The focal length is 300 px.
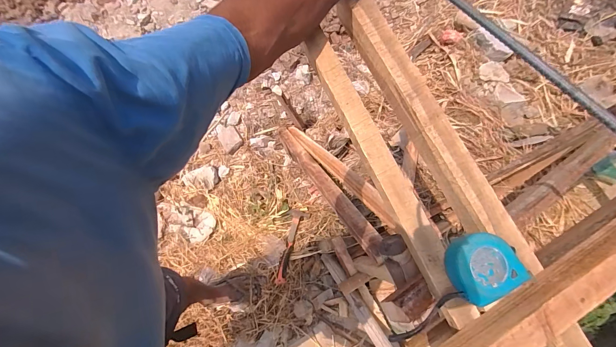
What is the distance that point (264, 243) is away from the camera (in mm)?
1302

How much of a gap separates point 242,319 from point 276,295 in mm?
174

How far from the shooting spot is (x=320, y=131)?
58.21 inches

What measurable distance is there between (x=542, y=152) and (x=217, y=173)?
4.415 feet

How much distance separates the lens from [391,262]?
0.477 metres

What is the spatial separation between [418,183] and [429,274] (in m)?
0.922

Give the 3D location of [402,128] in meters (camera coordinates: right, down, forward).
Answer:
(0.434, -0.208, 1.365)

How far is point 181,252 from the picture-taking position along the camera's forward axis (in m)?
1.332

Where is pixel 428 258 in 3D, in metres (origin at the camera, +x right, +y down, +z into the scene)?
(0.156, 0.110, 0.383)

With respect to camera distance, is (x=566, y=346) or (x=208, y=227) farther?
(x=208, y=227)

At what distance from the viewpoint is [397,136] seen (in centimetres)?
135.8

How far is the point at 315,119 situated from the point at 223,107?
1.591 ft

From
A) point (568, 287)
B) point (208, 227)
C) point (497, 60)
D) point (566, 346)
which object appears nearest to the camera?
point (568, 287)

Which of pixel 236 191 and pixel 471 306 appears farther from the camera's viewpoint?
pixel 236 191

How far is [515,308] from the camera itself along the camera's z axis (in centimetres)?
34.0

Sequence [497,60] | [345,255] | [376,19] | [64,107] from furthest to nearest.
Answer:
[497,60]
[345,255]
[376,19]
[64,107]

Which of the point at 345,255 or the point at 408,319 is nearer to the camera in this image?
the point at 408,319

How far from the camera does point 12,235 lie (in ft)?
0.504

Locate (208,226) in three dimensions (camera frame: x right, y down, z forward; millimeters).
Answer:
(-459, 246, 1365)

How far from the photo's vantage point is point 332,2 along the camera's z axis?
42.0cm

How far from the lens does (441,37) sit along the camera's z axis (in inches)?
62.03

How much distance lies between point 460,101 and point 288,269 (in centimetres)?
111.4

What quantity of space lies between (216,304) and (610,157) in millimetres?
1745
